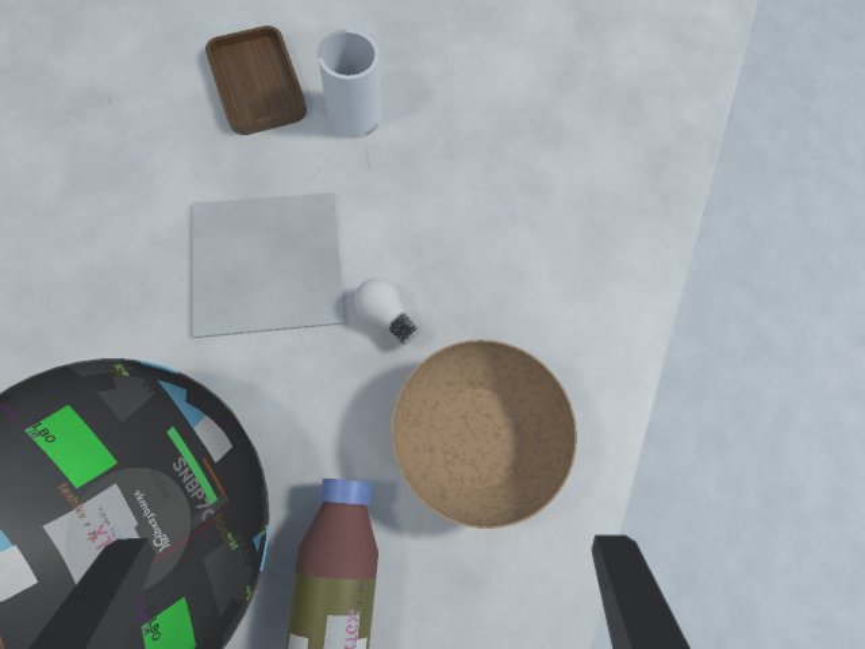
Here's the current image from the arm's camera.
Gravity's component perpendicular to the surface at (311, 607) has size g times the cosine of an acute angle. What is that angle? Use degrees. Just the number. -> 24
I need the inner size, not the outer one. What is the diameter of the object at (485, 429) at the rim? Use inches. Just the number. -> 4.3
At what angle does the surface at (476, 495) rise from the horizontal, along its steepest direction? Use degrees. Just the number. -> 45
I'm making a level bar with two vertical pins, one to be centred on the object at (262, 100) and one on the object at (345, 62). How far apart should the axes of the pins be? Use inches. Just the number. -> 3.2
